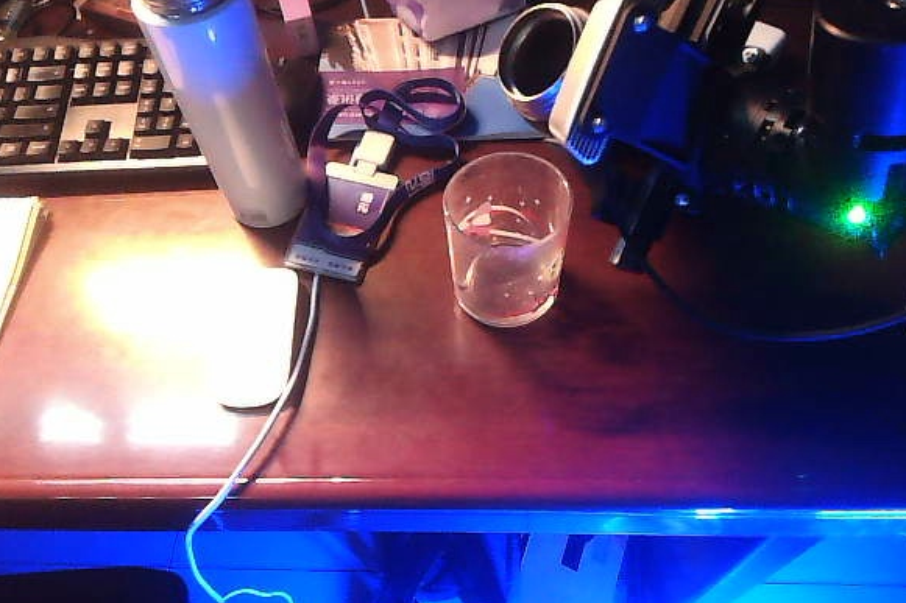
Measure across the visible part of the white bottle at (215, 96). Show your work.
True span ≈ 6.4 cm
Edges: (180, 107), (274, 79)
Apparent span = √((274 − 180)² + (107 − 79)²) = 98 px
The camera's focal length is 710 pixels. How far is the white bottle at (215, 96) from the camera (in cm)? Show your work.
Depth = focal length × true span / apparent span = 710 × 6.4 / 98 = 46.4 cm
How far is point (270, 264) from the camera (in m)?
0.538
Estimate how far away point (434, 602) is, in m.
1.289
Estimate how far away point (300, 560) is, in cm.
135.0
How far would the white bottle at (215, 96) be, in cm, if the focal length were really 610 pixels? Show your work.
Depth = focal length × true span / apparent span = 610 × 6.4 / 98 = 39.8 cm
